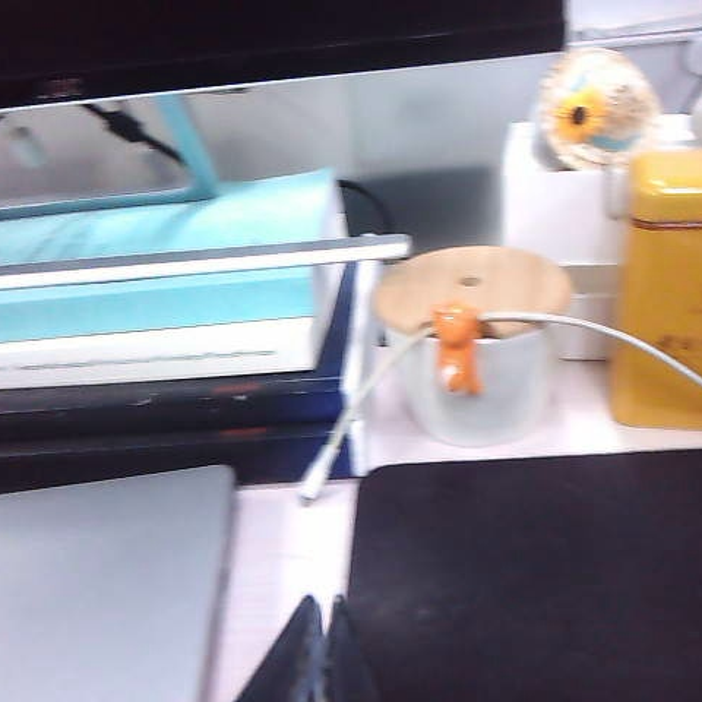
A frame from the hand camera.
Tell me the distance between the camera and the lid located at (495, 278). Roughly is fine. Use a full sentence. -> The depth of the lid located at (495, 278) is 35 centimeters.
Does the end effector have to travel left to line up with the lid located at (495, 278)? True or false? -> false
